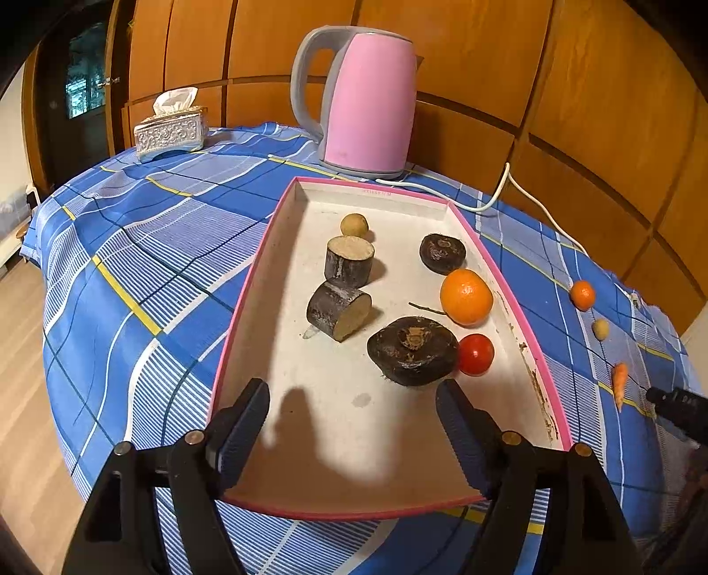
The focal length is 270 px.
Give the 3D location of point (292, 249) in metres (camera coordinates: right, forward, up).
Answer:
(-0.050, 0.226, 0.051)

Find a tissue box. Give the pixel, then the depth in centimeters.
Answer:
[171, 128], 39.1 centimeters

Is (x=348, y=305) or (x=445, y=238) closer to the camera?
(x=348, y=305)

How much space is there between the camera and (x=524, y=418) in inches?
5.55

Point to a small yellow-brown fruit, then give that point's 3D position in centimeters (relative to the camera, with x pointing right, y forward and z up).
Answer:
(354, 225), at (0.3, 23.2, 7.3)

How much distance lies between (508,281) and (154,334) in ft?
1.08

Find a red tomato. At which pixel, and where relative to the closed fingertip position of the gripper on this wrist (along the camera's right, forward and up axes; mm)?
(475, 354), offset (75, 21, 7)

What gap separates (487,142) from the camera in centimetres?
40.7

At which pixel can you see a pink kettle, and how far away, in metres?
(367, 104), 0.295 metres

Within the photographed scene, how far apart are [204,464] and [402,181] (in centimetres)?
44.2

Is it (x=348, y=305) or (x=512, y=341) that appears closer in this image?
(x=348, y=305)

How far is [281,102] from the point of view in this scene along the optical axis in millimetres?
529

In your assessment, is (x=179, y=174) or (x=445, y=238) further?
(x=179, y=174)

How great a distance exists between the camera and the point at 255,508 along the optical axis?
0.07m

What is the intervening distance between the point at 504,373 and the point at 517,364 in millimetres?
12

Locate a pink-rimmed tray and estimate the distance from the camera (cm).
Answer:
(248,301), 15.2 cm

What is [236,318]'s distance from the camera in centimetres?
13.2

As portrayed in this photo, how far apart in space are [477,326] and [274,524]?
193 mm

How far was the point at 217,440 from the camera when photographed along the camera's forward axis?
0.223ft

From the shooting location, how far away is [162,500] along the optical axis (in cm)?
9.4

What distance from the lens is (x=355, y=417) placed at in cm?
13.5

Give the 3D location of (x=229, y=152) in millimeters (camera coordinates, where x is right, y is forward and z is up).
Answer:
(-236, 425, 300)
